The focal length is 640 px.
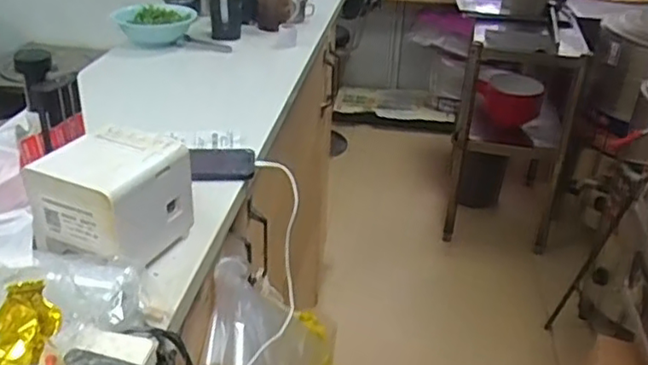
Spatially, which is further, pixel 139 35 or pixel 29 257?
pixel 139 35

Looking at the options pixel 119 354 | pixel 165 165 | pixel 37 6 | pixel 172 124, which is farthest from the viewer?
pixel 37 6

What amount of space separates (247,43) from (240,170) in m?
0.510

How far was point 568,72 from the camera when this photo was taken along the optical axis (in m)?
2.132

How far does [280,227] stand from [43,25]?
4.444ft

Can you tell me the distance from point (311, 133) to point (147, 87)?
0.479m

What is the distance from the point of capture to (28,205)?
2.062 feet

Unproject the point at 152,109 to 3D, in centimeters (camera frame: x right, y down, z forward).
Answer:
(-37.6, -15.9, 139.9)

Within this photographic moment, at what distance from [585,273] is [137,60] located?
1.427m

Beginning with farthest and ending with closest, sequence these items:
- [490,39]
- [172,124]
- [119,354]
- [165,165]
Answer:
1. [490,39]
2. [172,124]
3. [165,165]
4. [119,354]

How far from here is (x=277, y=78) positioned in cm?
136.6

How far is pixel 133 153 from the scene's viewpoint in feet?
2.146

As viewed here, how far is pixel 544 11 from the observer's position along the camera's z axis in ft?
7.557

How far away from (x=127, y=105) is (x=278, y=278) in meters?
0.604

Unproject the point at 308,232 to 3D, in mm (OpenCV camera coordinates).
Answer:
(-51, 162, 2072)

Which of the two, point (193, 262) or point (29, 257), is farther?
point (193, 262)

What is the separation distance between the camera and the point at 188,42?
127.3cm

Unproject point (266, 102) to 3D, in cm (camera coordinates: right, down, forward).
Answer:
(-12.8, -17.7, 141.7)

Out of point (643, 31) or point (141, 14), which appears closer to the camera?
point (141, 14)

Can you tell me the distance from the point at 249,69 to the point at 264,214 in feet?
1.574

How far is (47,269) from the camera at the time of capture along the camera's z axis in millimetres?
590

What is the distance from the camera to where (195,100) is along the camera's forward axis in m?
1.395

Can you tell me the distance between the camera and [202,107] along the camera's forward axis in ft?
4.633
